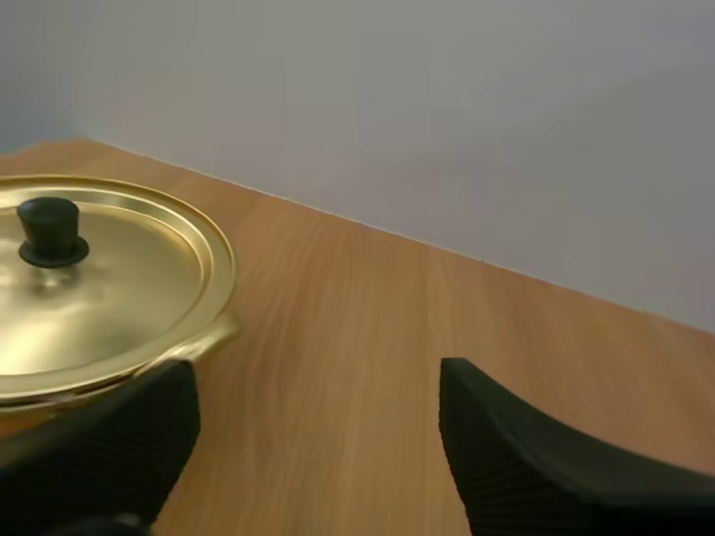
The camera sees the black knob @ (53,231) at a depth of 20.0 centimeters.
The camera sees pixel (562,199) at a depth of 44.0 centimeters.
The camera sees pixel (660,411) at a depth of 35.9 centimeters.
